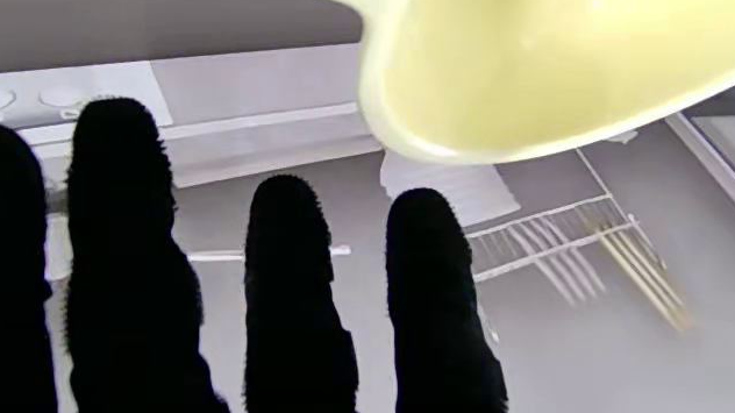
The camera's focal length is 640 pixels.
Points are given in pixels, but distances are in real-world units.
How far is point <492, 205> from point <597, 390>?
about 13.9 centimeters
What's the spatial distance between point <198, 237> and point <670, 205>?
about 42.9 centimeters
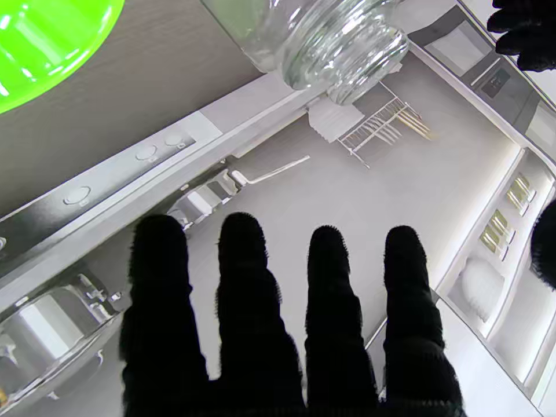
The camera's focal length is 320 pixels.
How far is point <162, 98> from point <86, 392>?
about 36.7 centimeters
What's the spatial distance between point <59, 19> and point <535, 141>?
about 92.4 centimeters
